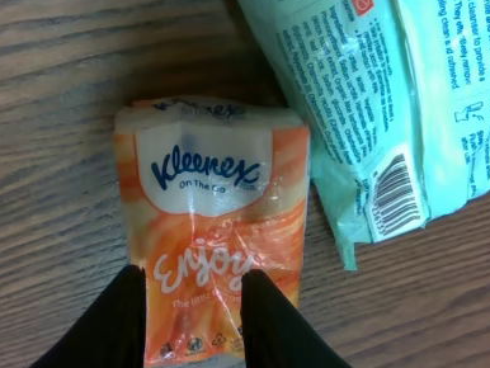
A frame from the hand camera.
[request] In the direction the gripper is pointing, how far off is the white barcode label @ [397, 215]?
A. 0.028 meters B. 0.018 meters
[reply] A
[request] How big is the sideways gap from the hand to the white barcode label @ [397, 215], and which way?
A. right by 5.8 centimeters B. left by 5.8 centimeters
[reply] A
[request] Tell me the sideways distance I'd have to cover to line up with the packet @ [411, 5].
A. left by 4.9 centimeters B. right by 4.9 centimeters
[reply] B
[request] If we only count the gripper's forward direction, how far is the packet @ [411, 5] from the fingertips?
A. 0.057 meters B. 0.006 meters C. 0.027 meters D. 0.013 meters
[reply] C
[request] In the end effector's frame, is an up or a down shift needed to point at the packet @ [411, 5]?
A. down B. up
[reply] B
